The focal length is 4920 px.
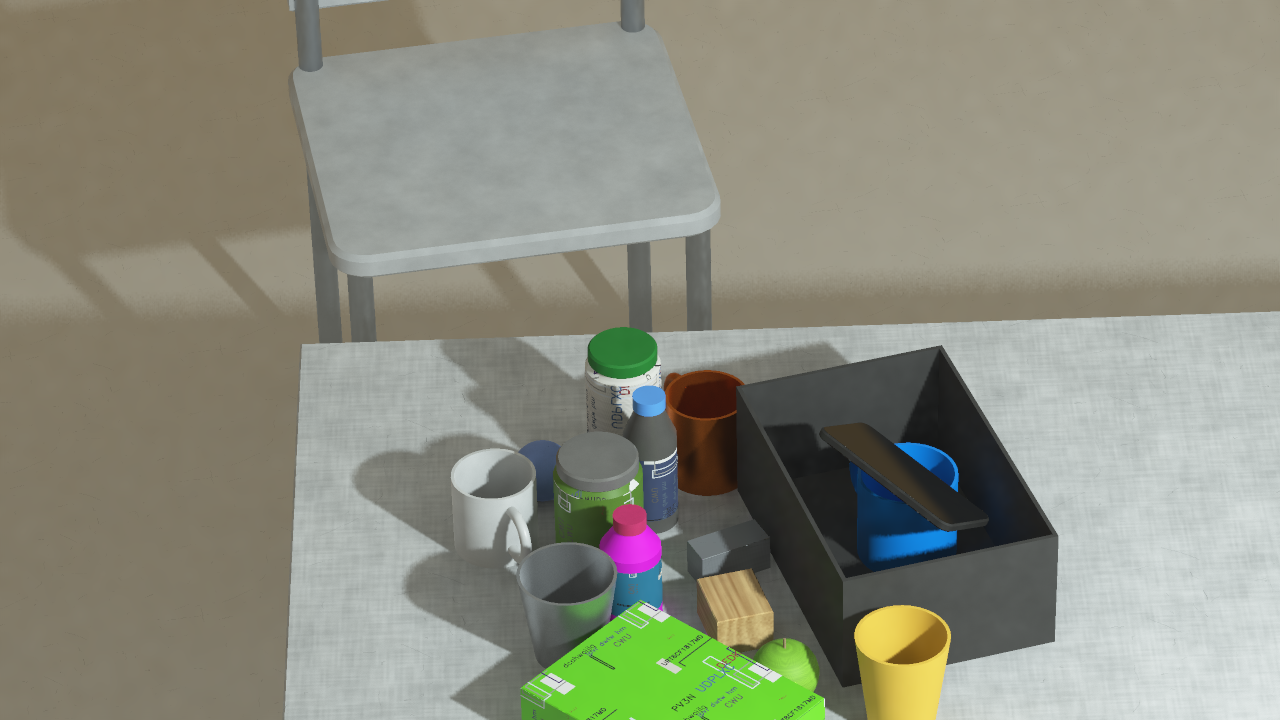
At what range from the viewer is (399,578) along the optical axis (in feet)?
14.697

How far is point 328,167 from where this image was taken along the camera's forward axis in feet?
18.140

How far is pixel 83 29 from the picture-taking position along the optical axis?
663.2 centimetres

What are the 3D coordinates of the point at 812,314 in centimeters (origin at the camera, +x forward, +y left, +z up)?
(606.8, -21.3, 5.6)

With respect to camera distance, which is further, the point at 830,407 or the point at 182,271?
the point at 182,271

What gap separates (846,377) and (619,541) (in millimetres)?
303

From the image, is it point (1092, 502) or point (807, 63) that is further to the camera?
point (807, 63)

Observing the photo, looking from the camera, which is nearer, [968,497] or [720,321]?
[968,497]

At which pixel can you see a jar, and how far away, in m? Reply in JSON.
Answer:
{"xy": [594, 485], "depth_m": 4.407}

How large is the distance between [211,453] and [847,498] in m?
1.487

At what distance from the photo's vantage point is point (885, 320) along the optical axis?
6055 millimetres

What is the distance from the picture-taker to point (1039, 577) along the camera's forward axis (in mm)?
4338

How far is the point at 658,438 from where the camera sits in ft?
14.649

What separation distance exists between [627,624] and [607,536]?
93 mm

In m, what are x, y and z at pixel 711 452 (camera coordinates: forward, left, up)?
(4.539, -0.066, -0.085)

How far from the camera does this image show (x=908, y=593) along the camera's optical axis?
4.302 meters

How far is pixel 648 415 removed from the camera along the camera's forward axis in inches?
175.41

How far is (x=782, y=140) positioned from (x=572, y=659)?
7.126 feet
